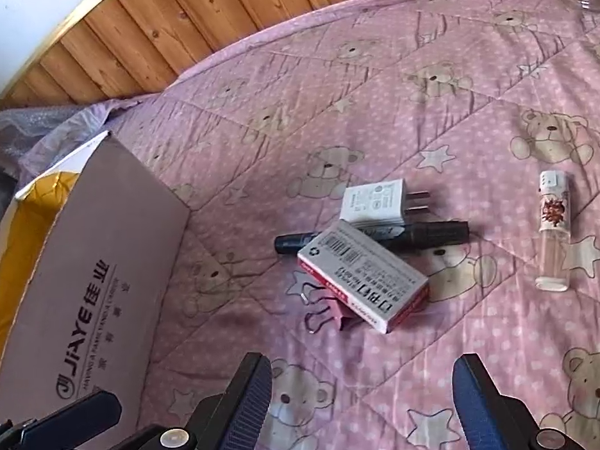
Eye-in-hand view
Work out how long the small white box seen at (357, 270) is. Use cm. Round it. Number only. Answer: 7
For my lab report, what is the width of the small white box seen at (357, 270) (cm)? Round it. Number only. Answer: 4
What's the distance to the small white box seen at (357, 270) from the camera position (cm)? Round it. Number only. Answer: 22
